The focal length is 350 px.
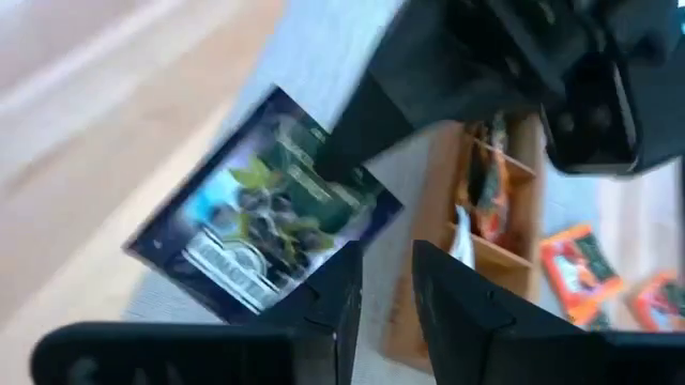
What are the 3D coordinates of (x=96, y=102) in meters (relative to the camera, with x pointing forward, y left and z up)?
(0.228, 0.165, 0.063)

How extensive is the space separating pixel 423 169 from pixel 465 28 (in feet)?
0.633

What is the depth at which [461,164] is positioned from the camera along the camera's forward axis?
248mm

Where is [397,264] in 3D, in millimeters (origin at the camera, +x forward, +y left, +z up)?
(263, -39, -52)

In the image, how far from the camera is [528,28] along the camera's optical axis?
0.111 metres

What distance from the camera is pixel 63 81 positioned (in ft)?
0.737

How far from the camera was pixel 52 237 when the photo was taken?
0.625 ft

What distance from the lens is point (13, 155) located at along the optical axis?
0.652 feet

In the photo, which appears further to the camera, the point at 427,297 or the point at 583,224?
the point at 583,224

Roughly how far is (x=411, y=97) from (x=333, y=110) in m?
0.174

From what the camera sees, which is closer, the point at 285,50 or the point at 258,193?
the point at 258,193

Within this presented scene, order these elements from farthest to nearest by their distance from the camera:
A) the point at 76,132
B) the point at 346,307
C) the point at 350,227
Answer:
the point at 76,132 > the point at 350,227 > the point at 346,307

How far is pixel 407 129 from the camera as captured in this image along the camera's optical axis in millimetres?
132

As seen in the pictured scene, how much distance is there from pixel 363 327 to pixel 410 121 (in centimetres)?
15.7

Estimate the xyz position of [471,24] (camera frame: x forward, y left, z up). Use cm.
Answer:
(11.8, -4.3, 5.9)

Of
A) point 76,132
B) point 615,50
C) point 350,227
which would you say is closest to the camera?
point 615,50

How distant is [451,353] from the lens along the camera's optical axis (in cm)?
7.2

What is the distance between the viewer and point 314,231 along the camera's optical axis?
143 mm

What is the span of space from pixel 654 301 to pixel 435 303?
0.391 m

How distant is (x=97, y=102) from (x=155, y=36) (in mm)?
71

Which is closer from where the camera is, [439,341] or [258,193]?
[439,341]

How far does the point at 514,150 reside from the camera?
0.298m

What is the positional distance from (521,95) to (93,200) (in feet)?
0.761
